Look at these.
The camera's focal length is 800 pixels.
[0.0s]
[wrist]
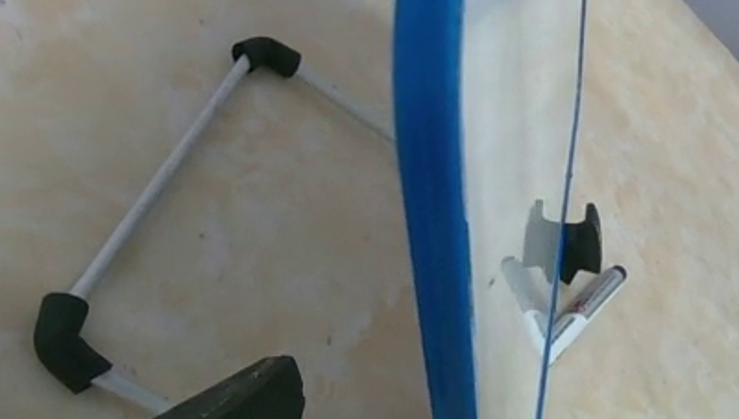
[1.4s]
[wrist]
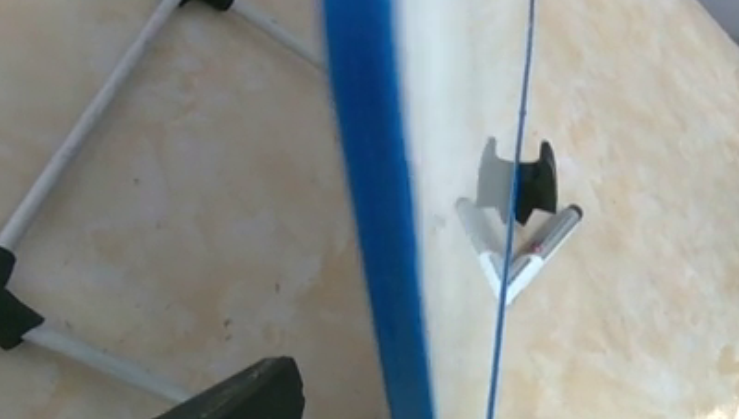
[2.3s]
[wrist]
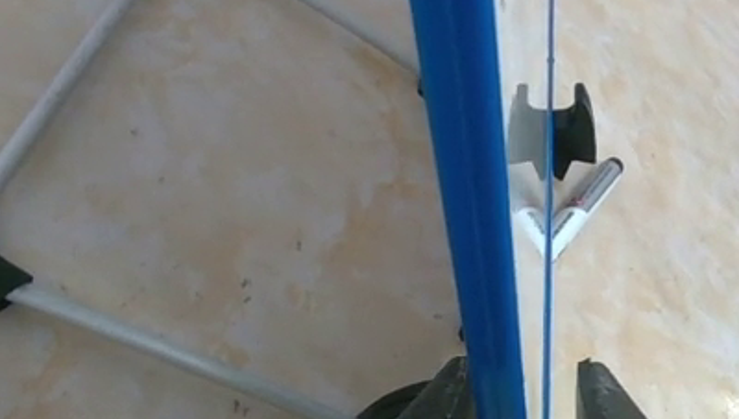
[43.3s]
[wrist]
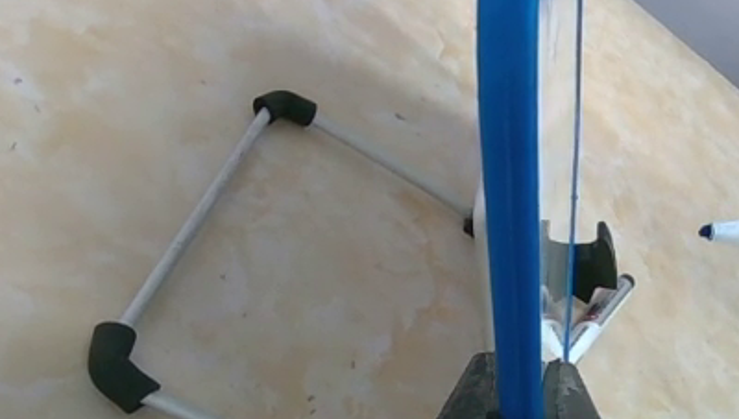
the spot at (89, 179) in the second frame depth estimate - 10 inches
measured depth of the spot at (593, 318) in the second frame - 14 inches
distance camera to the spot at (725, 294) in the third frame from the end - 17 inches
